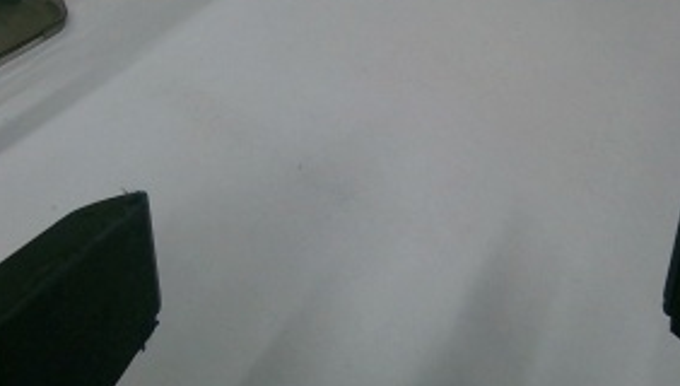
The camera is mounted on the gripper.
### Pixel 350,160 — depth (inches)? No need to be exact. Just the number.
7

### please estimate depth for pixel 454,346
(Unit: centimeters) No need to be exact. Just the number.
14

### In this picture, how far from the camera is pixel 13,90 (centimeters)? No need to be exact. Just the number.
17

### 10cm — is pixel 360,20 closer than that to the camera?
no

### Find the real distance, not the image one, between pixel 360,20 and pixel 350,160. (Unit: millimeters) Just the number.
73

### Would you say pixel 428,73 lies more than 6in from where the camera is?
yes

